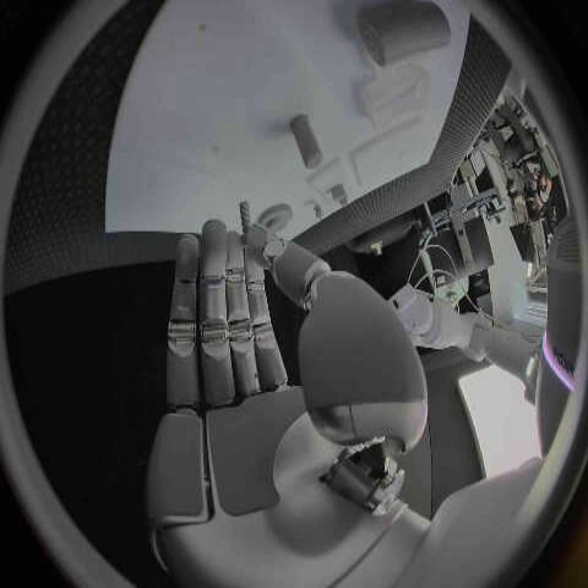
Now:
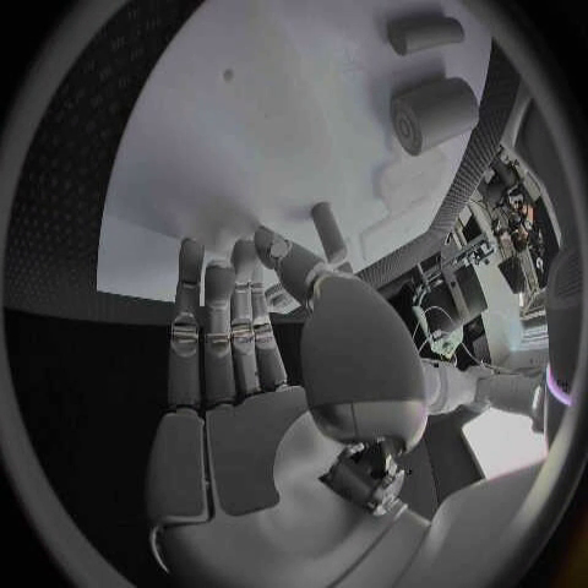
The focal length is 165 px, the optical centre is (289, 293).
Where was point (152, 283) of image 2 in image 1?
[154, 214]
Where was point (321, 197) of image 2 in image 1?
[298, 110]
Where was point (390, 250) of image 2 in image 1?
[388, 177]
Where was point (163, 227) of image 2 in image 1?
[160, 155]
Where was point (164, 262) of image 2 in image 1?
[163, 190]
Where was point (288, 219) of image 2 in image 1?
[269, 134]
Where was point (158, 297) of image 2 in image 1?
[161, 228]
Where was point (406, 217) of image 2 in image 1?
[399, 140]
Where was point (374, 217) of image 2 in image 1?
[362, 135]
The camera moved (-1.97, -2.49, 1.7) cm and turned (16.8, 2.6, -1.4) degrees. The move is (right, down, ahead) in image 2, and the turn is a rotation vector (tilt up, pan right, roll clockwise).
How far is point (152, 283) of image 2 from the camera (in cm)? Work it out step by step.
Same point in image 1: (154, 214)
Lens distortion: too large to triangulate
Estimated depth ~ 13.4 cm
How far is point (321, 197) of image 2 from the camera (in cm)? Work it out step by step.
Same point in image 1: (298, 110)
Lens distortion: too large to triangulate
Estimated depth ~ 11.8 cm
